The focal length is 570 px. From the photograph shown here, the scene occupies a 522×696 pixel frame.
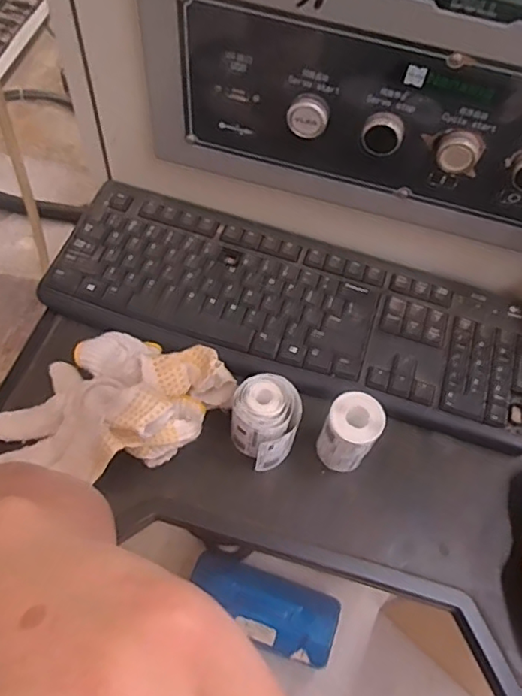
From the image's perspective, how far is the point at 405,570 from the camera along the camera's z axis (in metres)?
0.42

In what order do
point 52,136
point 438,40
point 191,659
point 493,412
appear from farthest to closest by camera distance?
1. point 52,136
2. point 493,412
3. point 438,40
4. point 191,659

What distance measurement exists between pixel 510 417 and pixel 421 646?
3.773 feet

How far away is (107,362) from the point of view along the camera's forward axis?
1.497 ft

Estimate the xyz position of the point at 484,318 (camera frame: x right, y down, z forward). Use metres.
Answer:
(0.204, -0.027, 0.515)

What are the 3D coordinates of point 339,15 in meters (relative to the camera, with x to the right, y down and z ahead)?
(0.049, -0.207, 0.353)

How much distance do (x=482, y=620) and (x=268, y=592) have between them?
104.9 cm

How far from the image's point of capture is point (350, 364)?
48.4cm

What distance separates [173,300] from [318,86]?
213 millimetres

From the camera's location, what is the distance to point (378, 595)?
141.4 cm

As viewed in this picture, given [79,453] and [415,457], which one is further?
[415,457]

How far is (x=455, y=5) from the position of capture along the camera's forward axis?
334 mm

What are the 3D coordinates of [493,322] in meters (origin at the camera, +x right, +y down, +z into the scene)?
(0.211, -0.023, 0.513)

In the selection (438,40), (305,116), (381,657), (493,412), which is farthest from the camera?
(381,657)

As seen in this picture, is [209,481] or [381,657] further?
[381,657]

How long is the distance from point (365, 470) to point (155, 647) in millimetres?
363

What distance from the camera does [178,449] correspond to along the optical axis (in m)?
0.44

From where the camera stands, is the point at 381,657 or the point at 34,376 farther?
the point at 381,657

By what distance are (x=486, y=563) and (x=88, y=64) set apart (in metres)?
0.50

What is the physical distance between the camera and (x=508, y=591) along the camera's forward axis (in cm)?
41.8

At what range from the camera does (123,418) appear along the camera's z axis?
0.39 metres

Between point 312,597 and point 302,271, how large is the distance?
3.438 feet

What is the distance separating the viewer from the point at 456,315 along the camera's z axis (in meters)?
0.52
